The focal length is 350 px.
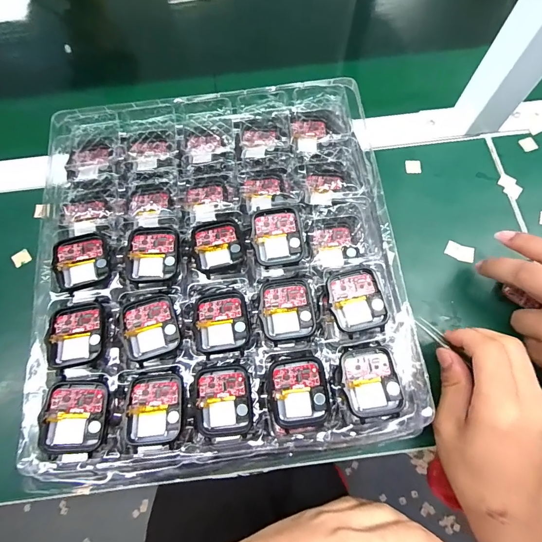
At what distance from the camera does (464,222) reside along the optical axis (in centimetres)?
35.7

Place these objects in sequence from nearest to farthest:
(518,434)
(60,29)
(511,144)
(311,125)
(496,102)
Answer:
(518,434) < (311,125) < (496,102) < (511,144) < (60,29)

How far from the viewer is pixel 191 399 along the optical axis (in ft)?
0.75

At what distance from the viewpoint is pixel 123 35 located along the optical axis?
1115mm

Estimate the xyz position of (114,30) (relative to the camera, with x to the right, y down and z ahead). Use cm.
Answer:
(-49.2, -75.4, 108.9)

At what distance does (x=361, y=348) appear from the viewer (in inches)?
9.39

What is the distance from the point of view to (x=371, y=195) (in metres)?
0.28

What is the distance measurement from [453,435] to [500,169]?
0.28m

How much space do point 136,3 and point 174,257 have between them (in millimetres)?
1198

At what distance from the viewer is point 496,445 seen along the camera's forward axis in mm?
227

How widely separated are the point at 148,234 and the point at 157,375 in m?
0.10

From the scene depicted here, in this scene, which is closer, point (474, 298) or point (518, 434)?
point (518, 434)

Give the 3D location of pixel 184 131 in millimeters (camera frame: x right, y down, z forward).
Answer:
(-76, -123, 306)

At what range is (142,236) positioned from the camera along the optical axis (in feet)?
0.86

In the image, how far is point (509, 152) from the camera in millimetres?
382

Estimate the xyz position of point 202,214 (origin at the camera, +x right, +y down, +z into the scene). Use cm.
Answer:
(-5.6, -4.7, 28.7)

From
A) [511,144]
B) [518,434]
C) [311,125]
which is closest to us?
[518,434]

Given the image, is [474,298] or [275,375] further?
[474,298]

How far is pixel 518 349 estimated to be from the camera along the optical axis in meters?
0.25

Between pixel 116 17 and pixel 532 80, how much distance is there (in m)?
1.18

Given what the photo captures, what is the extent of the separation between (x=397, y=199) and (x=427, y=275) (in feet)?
0.28

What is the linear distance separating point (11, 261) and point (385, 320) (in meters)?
0.36

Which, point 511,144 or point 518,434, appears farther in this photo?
point 511,144
